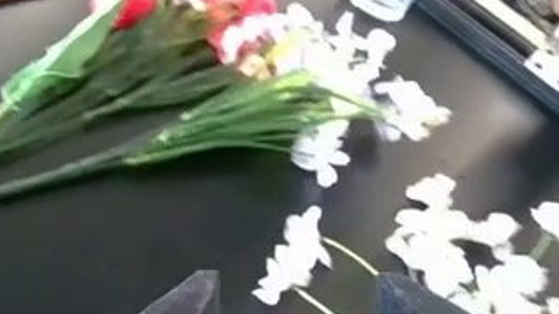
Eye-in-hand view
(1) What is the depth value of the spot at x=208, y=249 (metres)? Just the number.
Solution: 0.304
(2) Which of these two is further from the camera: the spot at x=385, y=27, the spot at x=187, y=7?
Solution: spot at x=385, y=27
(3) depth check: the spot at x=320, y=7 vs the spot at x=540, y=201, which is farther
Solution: spot at x=320, y=7
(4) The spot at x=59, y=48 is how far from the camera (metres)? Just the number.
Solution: 0.334
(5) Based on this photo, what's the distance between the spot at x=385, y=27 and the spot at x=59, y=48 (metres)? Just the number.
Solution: 0.341
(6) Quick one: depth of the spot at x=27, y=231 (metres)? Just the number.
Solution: 0.268
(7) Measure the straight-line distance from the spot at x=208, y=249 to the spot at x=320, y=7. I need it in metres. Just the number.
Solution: 0.318
